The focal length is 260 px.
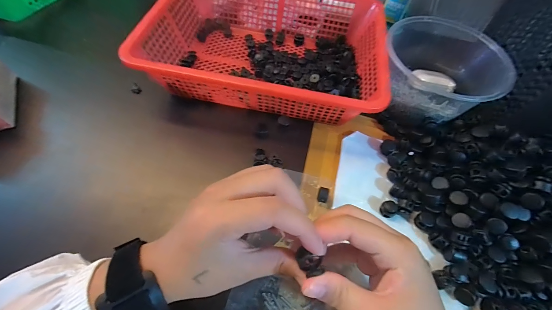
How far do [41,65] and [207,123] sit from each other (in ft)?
1.088

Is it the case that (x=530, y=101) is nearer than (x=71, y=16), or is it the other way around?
(x=530, y=101)

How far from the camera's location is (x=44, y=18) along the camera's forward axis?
0.418 metres

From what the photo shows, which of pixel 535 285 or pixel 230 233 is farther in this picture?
pixel 535 285

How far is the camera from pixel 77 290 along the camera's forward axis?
0.176 meters

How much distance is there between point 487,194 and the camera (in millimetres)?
264

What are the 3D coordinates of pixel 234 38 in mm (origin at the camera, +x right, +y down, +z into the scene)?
(-66, -188, 413)

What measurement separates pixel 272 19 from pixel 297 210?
0.359m

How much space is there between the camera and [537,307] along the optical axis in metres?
0.226

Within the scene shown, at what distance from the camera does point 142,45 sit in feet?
0.983

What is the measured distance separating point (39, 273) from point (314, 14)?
17.50 inches

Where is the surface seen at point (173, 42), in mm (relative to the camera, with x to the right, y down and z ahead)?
(-142, -156, 356)

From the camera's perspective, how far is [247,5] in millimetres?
408

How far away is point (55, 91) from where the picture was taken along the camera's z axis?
480 mm

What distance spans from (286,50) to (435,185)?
0.286m

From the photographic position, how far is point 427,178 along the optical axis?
282 millimetres

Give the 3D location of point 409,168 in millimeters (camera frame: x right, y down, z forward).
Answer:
(154, 15, 292)

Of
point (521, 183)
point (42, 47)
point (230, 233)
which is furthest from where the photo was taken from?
point (42, 47)

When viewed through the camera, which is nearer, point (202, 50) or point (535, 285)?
point (535, 285)

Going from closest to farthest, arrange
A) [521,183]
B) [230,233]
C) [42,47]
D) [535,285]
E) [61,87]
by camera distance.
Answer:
[230,233] < [535,285] < [521,183] < [42,47] < [61,87]

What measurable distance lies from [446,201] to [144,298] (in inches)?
11.39

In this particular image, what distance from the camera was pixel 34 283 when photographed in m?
0.183

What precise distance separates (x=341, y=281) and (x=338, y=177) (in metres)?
0.148
